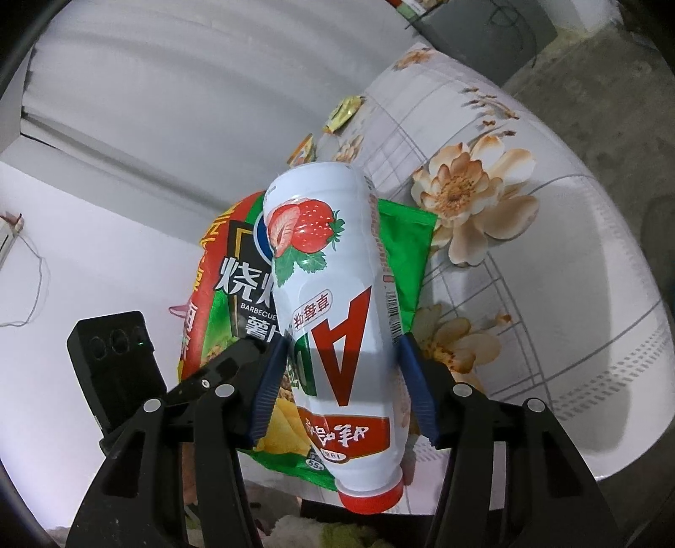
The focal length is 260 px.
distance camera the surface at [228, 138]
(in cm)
94.6cm.
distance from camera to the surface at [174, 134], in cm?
86.2cm.
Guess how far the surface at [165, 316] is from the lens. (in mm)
1334mm.
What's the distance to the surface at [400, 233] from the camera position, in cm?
18.0cm.
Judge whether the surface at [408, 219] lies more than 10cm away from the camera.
Yes.
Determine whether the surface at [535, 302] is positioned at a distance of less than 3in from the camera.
No.
